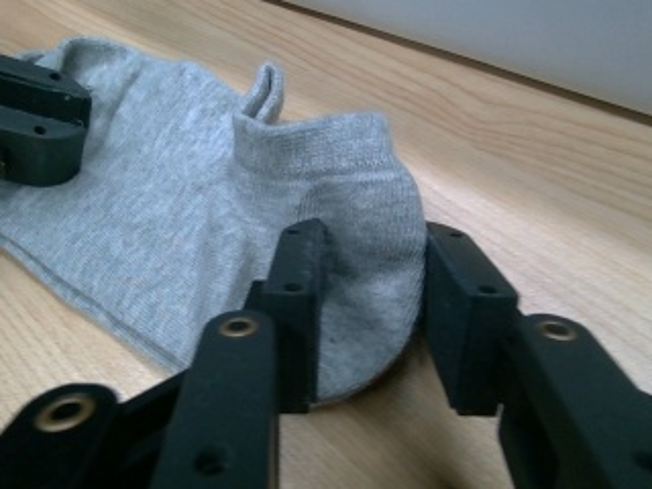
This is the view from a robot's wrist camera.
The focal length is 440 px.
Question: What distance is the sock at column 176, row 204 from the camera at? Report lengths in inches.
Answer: About 4.9 in.

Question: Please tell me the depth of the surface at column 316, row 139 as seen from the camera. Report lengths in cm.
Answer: That's 9.4 cm.

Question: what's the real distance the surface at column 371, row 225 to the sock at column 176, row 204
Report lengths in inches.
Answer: They're about 2.4 in apart.

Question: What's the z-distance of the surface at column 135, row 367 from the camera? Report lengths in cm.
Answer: The surface at column 135, row 367 sits about 10.4 cm away.

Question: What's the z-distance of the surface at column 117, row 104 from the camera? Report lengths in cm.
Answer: Its depth is about 15.5 cm.

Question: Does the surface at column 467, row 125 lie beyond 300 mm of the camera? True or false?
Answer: False

